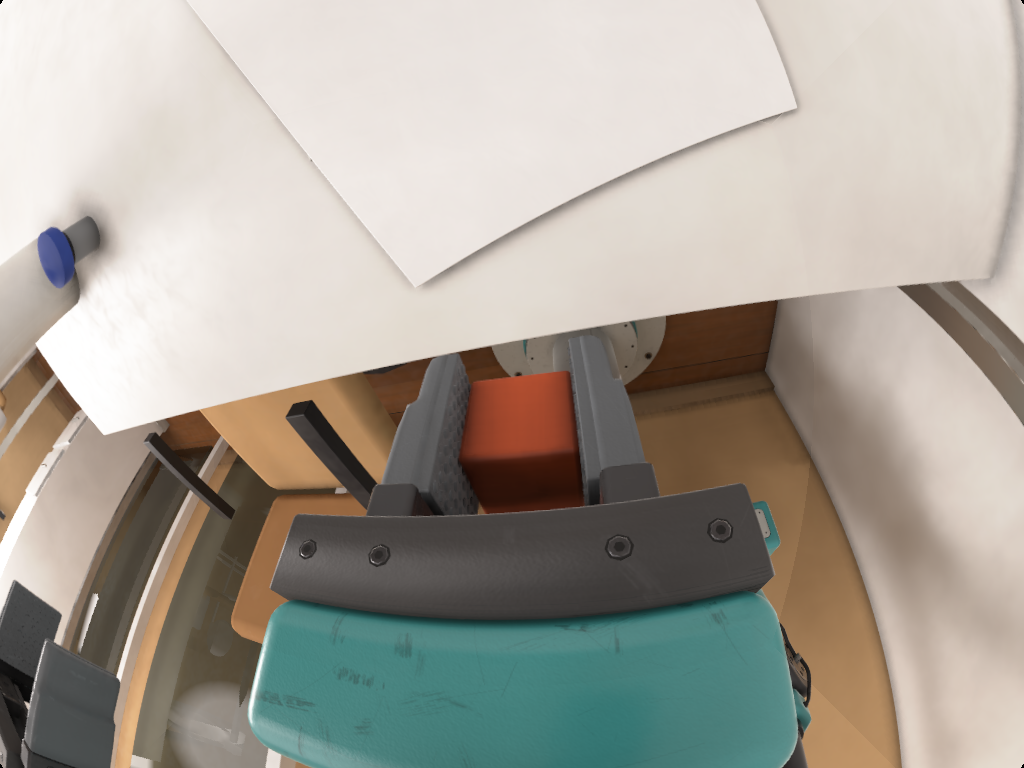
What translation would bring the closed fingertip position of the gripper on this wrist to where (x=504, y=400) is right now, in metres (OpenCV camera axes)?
(-0.006, 0.003, -0.013)

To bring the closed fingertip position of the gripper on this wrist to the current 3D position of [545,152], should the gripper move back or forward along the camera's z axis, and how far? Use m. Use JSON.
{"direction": "forward", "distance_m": 0.041}

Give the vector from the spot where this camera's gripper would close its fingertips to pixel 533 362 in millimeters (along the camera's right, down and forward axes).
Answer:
(57, -63, 958)

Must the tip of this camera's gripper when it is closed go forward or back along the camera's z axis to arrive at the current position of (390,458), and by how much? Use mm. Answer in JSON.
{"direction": "back", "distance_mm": 40}

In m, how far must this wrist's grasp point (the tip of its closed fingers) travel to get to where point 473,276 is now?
0.122

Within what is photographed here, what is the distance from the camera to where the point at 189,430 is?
5.432ft

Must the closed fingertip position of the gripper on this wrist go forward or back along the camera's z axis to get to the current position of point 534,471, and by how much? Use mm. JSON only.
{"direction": "back", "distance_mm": 26}

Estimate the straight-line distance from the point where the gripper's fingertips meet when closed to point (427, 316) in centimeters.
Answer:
14.0

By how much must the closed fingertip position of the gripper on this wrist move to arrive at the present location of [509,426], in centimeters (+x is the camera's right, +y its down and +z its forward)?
(-0.4, 1.1, -2.2)

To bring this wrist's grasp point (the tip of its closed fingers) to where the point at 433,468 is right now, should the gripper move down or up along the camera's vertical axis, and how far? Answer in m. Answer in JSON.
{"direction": "down", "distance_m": 0.018}

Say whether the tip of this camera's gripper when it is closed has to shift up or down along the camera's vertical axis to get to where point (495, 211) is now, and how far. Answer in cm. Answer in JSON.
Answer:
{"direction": "up", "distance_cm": 9.5}

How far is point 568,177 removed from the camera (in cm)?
18.1

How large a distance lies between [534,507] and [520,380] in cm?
4.1

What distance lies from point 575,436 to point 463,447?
0.031 m

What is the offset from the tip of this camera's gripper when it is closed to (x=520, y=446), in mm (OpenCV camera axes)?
(-1, 15, -28)

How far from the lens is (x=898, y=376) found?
525 millimetres

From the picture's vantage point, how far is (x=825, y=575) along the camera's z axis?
2.243ft

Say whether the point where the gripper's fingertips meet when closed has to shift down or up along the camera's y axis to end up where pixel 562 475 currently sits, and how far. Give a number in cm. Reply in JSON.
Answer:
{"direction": "down", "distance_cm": 2.4}

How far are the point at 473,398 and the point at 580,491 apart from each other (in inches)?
1.74

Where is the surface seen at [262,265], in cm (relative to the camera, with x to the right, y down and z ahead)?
(-17.5, -8.3, 22.1)
